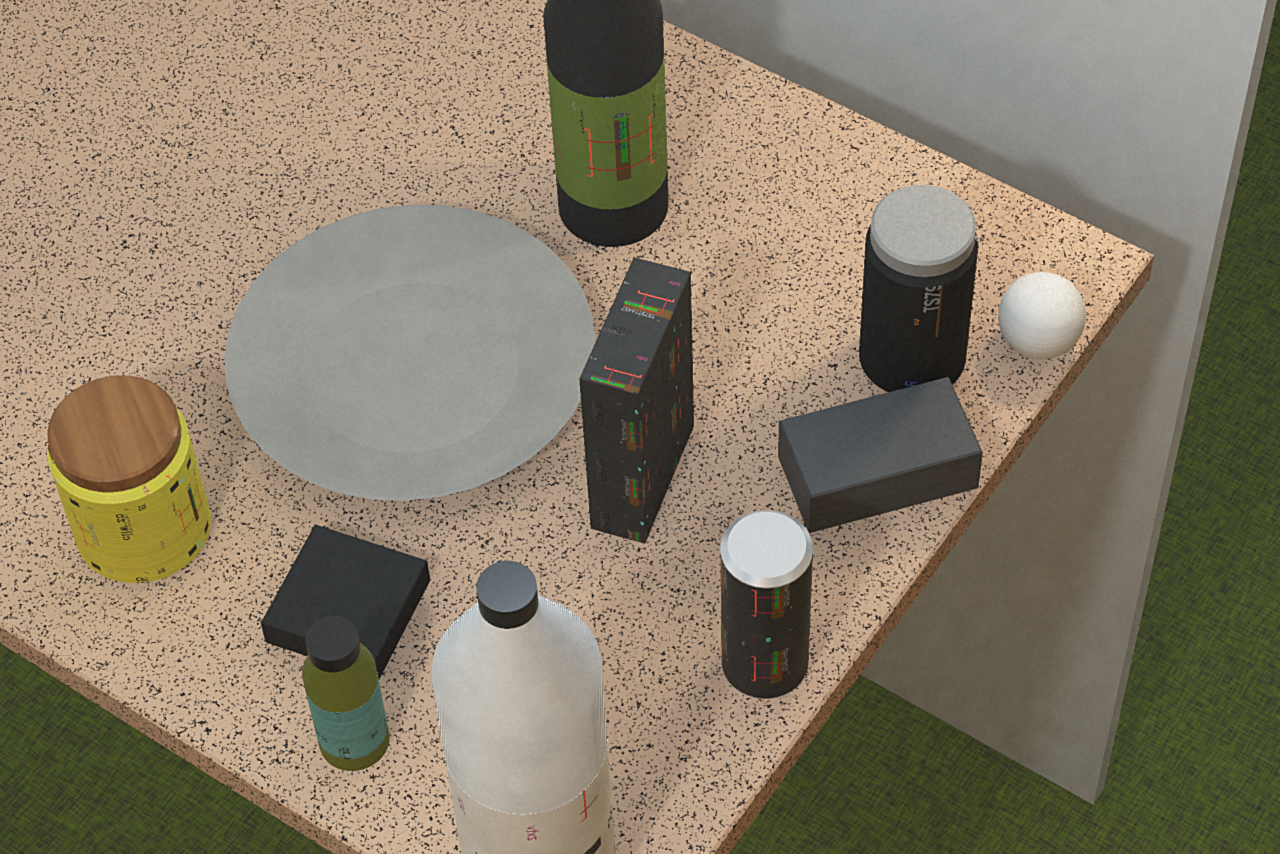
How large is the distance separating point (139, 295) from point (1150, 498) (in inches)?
33.19

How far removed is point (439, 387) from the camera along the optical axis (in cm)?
185.7

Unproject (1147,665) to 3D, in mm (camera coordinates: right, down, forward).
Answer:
(496, 233, 2777)

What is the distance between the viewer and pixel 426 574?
1763 millimetres

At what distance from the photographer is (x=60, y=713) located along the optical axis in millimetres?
2779

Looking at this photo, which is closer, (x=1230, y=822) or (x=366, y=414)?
(x=366, y=414)

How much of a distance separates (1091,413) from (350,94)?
2.121 ft

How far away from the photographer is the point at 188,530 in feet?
5.772

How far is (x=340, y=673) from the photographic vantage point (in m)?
1.620

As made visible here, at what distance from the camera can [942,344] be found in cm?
179.8

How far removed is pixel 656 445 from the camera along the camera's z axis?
1742 millimetres

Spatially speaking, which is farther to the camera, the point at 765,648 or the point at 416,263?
the point at 416,263

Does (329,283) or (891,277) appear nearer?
(891,277)

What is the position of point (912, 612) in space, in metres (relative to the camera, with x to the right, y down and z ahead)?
(0.253, 0.172, 2.633)

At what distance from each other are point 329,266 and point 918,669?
0.988m

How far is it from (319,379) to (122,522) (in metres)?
0.200

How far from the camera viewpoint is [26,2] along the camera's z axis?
2077mm
